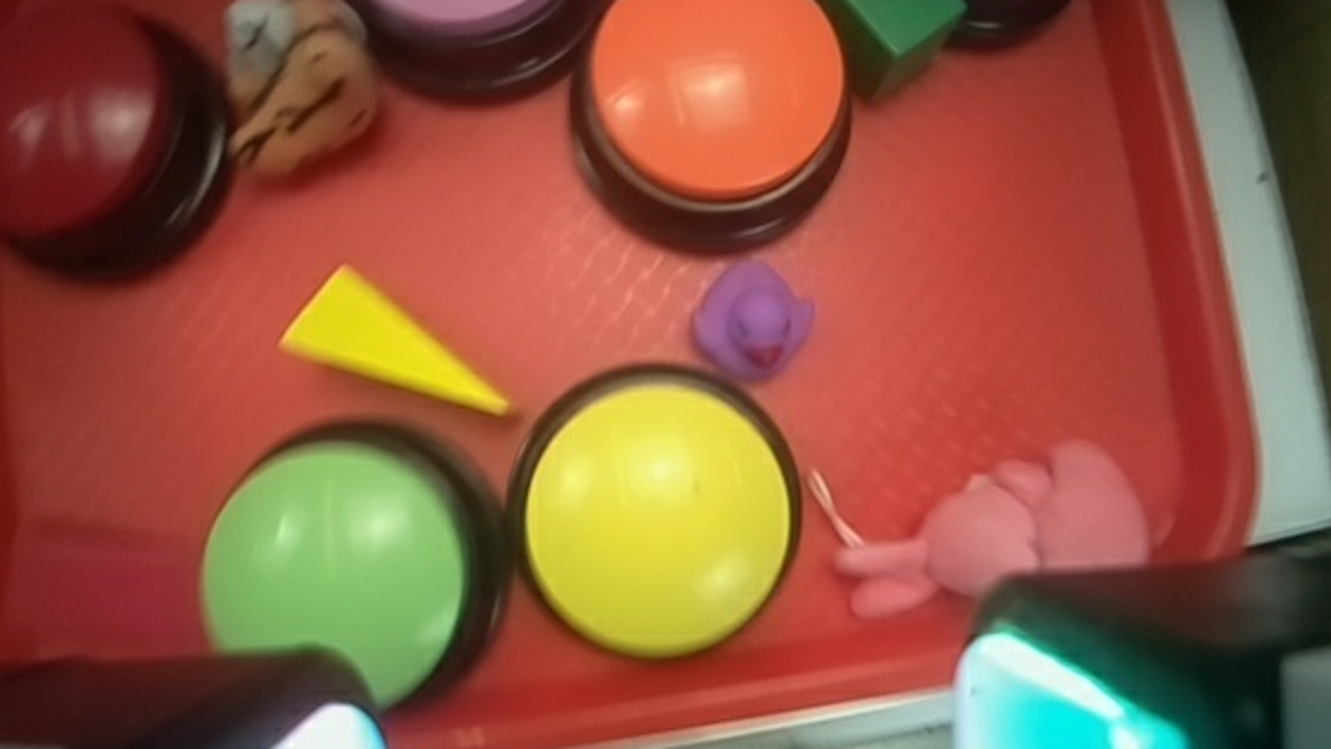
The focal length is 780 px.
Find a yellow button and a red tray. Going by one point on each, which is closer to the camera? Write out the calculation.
Yellow button: at (660, 513), depth ≈ 20.2 cm
Red tray: at (1010, 257), depth ≈ 25.2 cm
Depths: 20.2 < 25.2
Answer: yellow button
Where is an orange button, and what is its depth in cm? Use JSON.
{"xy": [717, 73], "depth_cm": 21.5}
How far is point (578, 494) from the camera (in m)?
0.203
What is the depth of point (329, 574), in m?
0.197
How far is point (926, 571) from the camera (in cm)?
22.7
